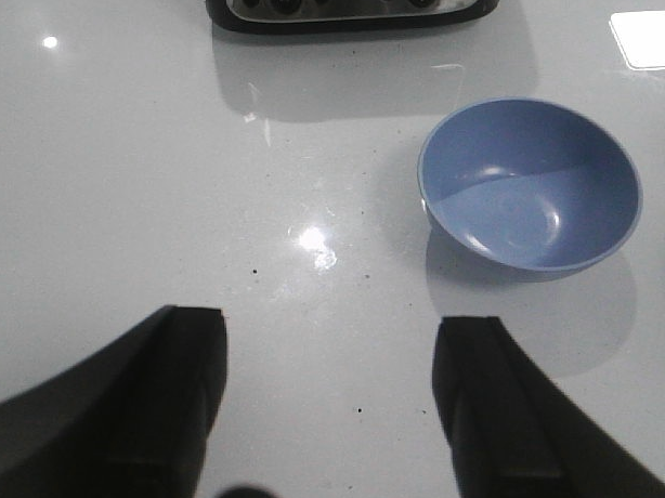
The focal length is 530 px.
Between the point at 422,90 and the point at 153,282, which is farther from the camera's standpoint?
the point at 422,90

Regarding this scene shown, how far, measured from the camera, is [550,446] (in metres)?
0.077

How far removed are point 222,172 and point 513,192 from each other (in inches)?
8.68

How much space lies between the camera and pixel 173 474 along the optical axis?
0.250 ft

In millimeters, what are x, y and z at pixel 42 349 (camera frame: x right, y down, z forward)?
(-186, 64, 349)

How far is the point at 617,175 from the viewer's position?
0.338 m

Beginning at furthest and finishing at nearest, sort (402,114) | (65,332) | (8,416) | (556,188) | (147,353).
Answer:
(402,114), (556,188), (65,332), (147,353), (8,416)

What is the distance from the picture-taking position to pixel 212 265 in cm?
37.3

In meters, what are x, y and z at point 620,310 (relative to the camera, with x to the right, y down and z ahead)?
(0.185, 0.039, 0.345)

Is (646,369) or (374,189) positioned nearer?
(646,369)

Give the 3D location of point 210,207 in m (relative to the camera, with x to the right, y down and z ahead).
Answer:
(-0.091, -0.031, 0.397)

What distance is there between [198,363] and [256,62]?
424mm

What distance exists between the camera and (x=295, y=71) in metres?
0.466

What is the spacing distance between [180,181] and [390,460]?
0.251 m

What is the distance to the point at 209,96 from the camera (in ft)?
1.491

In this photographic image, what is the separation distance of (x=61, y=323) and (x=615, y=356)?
354 millimetres

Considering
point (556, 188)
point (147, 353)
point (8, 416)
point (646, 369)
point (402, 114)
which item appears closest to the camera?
point (8, 416)

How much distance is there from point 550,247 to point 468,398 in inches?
12.04

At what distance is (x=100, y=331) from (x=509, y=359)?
0.318 meters

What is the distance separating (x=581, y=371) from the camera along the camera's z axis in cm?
32.6

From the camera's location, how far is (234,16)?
1.499ft

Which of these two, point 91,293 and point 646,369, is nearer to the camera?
point 646,369

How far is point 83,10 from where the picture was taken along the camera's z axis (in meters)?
0.523
